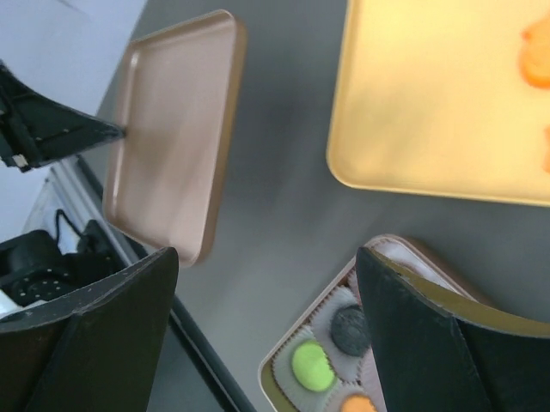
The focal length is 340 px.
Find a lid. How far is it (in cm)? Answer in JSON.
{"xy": [180, 83], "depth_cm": 28.8}
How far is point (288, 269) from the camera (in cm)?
36.2
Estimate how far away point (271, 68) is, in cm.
39.5
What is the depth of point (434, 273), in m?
0.232
